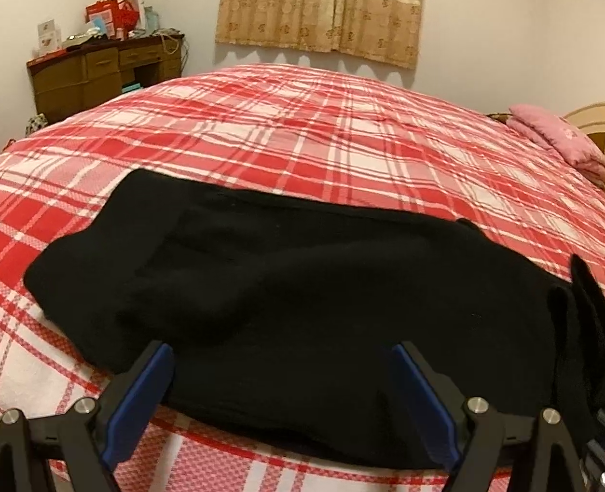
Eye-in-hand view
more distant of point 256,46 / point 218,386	point 256,46
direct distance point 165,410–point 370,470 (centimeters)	10.0
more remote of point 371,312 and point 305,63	point 305,63
